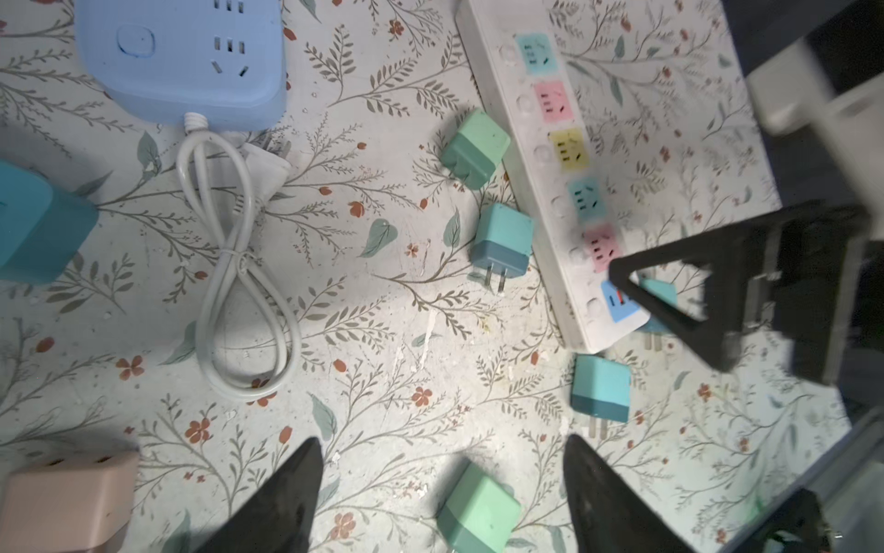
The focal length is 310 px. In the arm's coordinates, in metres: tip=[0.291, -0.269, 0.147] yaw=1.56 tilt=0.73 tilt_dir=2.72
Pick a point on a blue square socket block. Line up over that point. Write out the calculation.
Blue square socket block: at (600, 392)
Where the gripper would land: (375, 390)
Gap right in the image ≈ 0.176 m
Gap up in the image ≈ -0.007 m
Image right, in the arm's axes = (cos(yaw), sin(yaw)) = (cos(1.56), sin(1.56)) = (0.011, 1.000)
Image up, in the arm's axes = (-sin(yaw), cos(yaw)) = (-1.000, 0.011)
Move = gap right · image right + gap up · image up = 0.176 · (0.011, 1.000) + (-0.007) · (-1.000, 0.011) = (0.009, 0.176) m
New position = tip + move = (0.291, -0.269) + (0.009, 0.176) = (0.300, -0.093) m
Distance to move = √(0.009² + 0.176²) = 0.176 m
Lined up already (within 0.02 m)? 0.176 ≥ 0.02, so no
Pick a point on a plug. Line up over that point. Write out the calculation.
Plug: at (504, 233)
Where the gripper would land: (375, 390)
Gap right in the image ≈ 0.090 m
Gap up in the image ≈ 0.108 m
Image right, in the arm's axes = (cos(yaw), sin(yaw)) = (cos(1.56), sin(1.56)) = (0.011, 1.000)
Image up, in the arm's axes = (-sin(yaw), cos(yaw)) = (-1.000, 0.011)
Move = gap right · image right + gap up · image up = 0.090 · (0.011, 1.000) + 0.108 · (-1.000, 0.011) = (-0.107, 0.091) m
New position = tip + move = (0.291, -0.269) + (-0.107, 0.091) = (0.184, -0.178) m
Distance to move = √((-0.107)² + 0.091²) = 0.140 m
Lined up already (within 0.02 m)? 0.140 ≥ 0.02, so no
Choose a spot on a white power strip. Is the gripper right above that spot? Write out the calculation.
White power strip: at (508, 39)
Where the gripper would land: (375, 390)
Gap right in the image ≈ 0.095 m
Gap up in the image ≈ 0.266 m
Image right, in the arm's axes = (cos(yaw), sin(yaw)) = (cos(1.56), sin(1.56)) = (0.011, 1.000)
Image up, in the arm's axes = (-sin(yaw), cos(yaw)) = (-1.000, 0.011)
Move = gap right · image right + gap up · image up = 0.095 · (0.011, 1.000) + 0.266 · (-1.000, 0.011) = (-0.265, 0.098) m
New position = tip + move = (0.291, -0.269) + (-0.265, 0.098) = (0.026, -0.171) m
Distance to move = √((-0.265)² + 0.098²) = 0.283 m
Lined up (within 0.02 m)? 0.283 ≥ 0.02, so no
